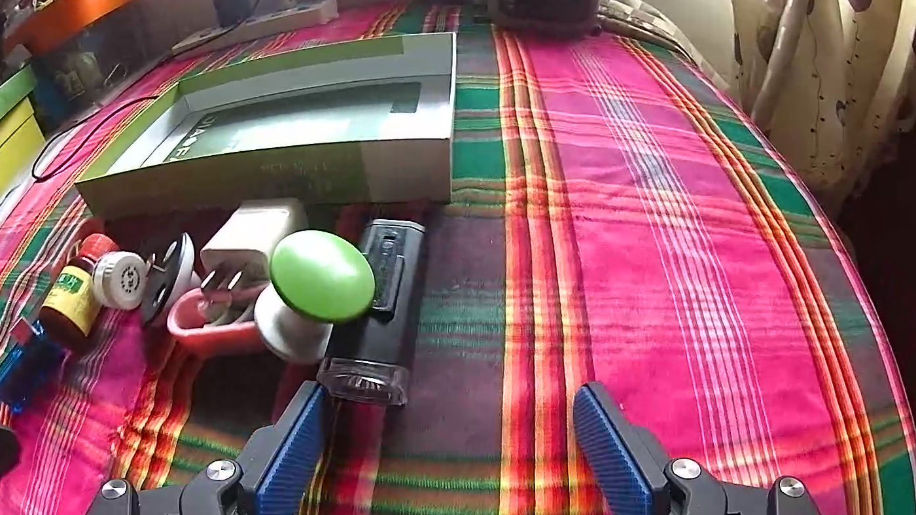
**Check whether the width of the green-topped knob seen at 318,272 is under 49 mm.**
Yes

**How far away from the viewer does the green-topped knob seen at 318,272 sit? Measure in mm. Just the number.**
115

